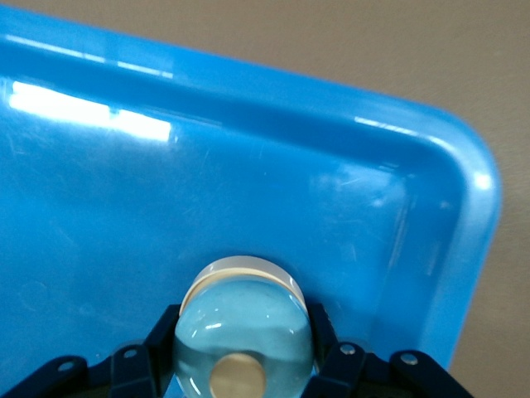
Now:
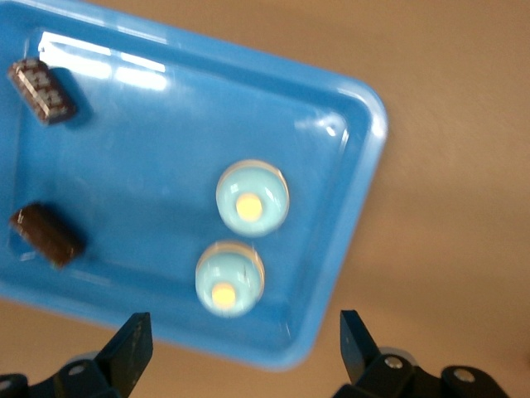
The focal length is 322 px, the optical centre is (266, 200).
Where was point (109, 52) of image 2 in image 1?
out of view
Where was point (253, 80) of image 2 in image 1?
[238, 120]
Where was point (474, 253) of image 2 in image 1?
out of view
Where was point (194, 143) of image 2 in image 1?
[144, 229]
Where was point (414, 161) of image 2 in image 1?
out of view
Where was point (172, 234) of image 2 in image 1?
hidden
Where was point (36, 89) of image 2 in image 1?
out of view
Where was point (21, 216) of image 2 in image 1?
out of view
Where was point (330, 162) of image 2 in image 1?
[381, 253]
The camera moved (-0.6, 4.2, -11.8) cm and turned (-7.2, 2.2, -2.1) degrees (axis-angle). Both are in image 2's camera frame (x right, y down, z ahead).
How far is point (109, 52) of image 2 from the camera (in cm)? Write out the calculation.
Match in image 1: out of view, so can't triangulate
Estimated depth ≈ 26.9 cm
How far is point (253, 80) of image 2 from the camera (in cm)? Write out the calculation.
Match in image 1: (238, 120)
Lens distortion: small
Corrected for the turn = (238, 120) rotated by (7.2, -2.2, 2.1) degrees = (228, 74)
Disparity in x = 228 - 253 = -25 px
Pixels from centre = 228 - 266 = -38 px
Depth = (focal length × move right - pixels from centre × move ahead) / disparity = (322 × (-0.6) - (-38) × (-11.8)) / (-25) = (-193.2 - 448.4) / (-25) = -641.6 / (-25) = 25.7 cm
